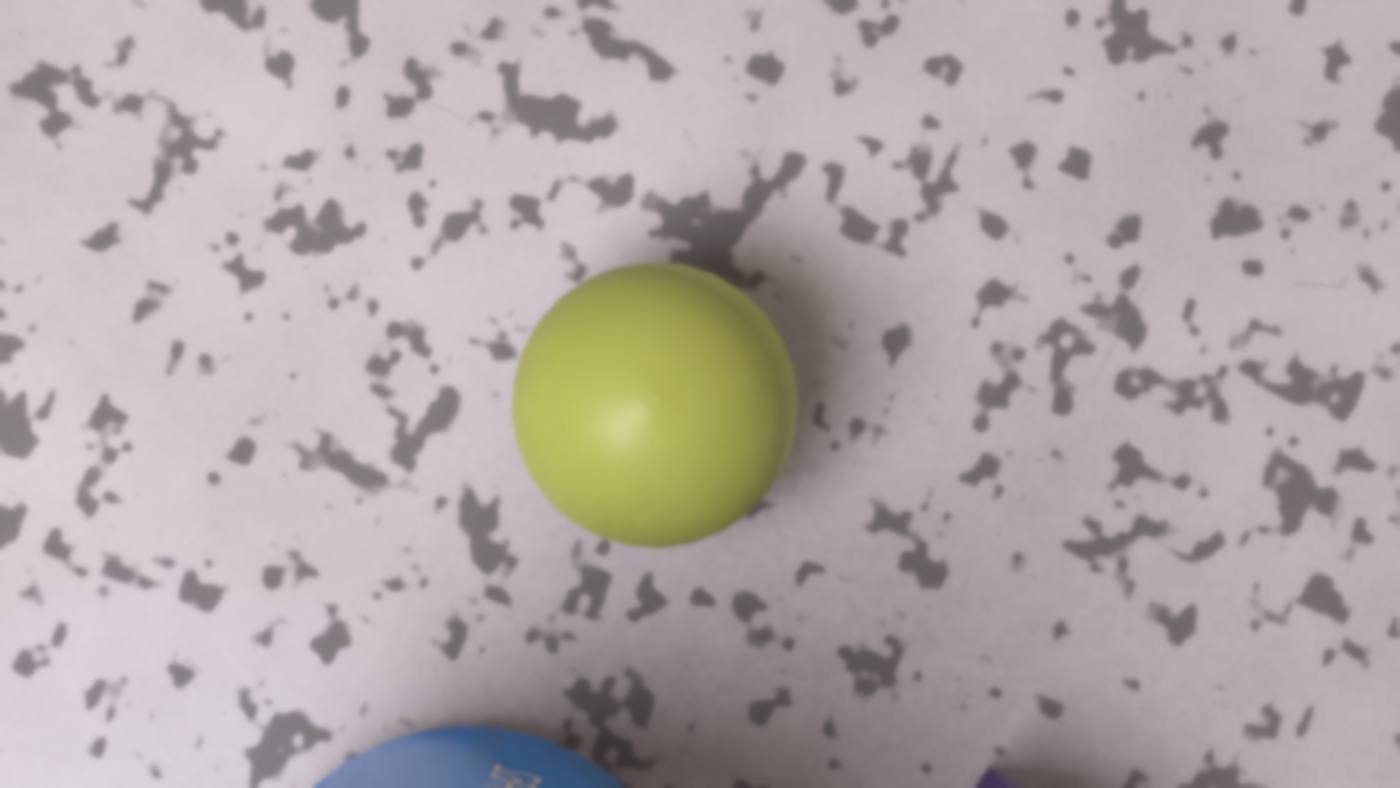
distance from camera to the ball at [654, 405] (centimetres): 28
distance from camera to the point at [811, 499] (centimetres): 32
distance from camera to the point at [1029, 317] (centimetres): 32
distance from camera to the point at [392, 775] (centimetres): 27
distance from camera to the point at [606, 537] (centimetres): 29
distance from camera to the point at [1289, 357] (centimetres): 32
